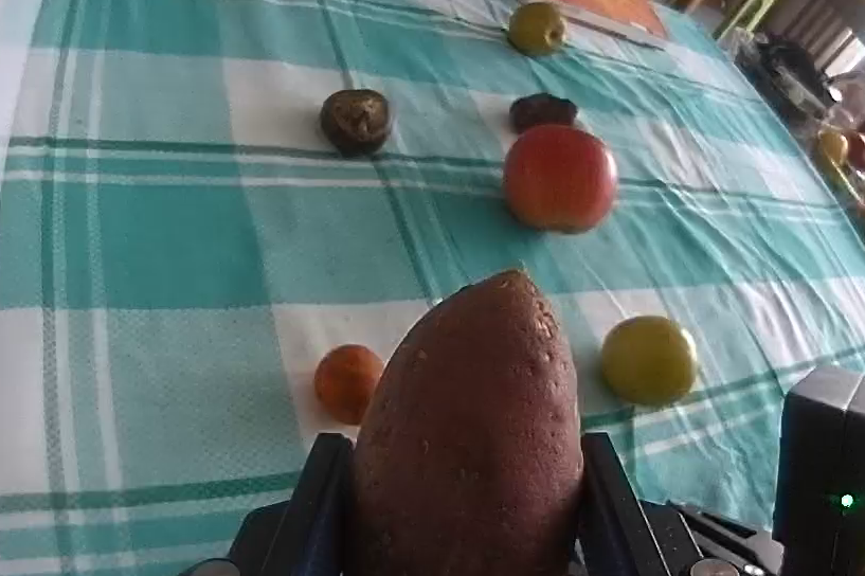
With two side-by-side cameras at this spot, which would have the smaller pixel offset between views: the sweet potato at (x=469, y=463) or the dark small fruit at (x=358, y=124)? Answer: the dark small fruit
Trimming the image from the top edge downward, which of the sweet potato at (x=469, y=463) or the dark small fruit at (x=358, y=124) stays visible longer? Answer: the sweet potato
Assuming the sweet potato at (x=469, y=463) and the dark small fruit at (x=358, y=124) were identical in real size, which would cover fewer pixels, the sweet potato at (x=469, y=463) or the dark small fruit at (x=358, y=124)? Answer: the dark small fruit
